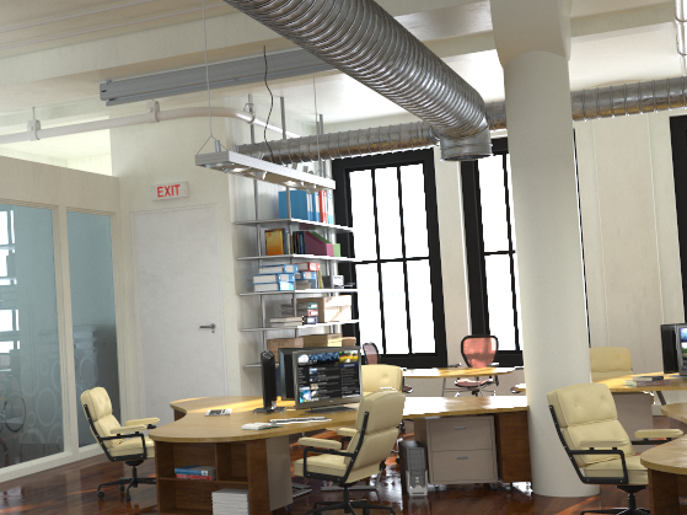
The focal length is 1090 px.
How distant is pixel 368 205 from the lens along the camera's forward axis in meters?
22.8

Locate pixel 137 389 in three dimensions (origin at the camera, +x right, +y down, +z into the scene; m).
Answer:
(-2.64, 1.71, 13.94)

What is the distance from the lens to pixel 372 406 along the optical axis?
8.18 meters

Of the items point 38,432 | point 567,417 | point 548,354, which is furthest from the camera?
point 38,432

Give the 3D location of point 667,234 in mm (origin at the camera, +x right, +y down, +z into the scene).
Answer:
(4178, -303, 15862)

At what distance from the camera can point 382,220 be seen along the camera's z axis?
22.8 metres

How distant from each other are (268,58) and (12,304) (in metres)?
3.87

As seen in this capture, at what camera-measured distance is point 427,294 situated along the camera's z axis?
22870mm

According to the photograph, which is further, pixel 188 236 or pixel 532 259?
pixel 188 236

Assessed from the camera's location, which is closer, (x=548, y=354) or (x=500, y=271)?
(x=548, y=354)

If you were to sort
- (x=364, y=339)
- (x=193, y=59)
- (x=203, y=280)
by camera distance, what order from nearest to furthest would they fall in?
(x=193, y=59), (x=203, y=280), (x=364, y=339)

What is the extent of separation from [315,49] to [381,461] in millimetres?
3384

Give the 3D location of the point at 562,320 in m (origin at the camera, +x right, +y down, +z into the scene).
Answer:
(1.75, 0.52, 9.66)

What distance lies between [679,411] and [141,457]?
14.2ft

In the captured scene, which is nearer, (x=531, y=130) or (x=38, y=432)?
(x=531, y=130)

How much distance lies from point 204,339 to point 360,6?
7.30 meters

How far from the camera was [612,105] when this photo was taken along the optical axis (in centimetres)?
1205

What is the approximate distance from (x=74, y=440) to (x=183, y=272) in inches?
104

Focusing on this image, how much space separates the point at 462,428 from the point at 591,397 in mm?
1808

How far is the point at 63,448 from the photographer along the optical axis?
40.6 feet

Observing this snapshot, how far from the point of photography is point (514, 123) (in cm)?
985

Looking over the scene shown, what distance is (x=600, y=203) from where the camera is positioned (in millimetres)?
15869

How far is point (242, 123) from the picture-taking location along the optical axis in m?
14.3
